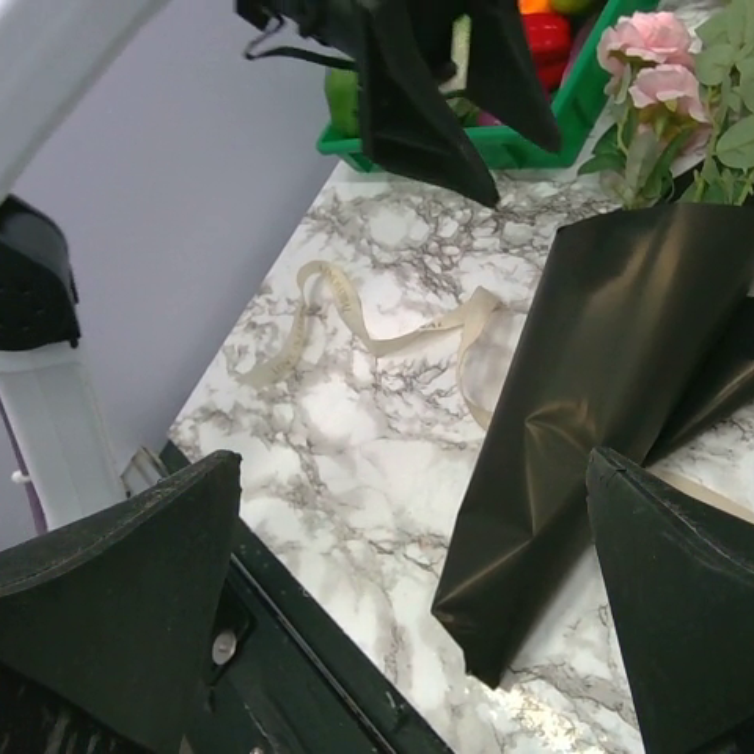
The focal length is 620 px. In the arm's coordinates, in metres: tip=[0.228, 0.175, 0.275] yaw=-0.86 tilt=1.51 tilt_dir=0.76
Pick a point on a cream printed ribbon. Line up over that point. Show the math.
Cream printed ribbon: pixel (472, 314)
Spot straight below the gripper: (714, 650)
Error right in the image ≈ -0.132 m
Error up in the image ≈ 0.296 m
Image right, in the arm's axes = (cos(yaw), sin(yaw)) = (cos(-0.86), sin(-0.86)) = (0.652, -0.758)
Image up, in the arm's axes = (-sin(yaw), cos(yaw)) = (0.758, 0.652)
Move = error right × image right + error up × image up = -0.132 × (0.652, -0.758) + 0.296 × (0.758, 0.652) = (0.138, 0.293) m
Goal = tip + move = (0.228, 0.175) + (0.138, 0.293) = (0.366, 0.468) m
Length of the move = √(0.138² + 0.293²) = 0.324 m
Lined up before moving (within 0.02 m)? 0.324 ≥ 0.02, so no
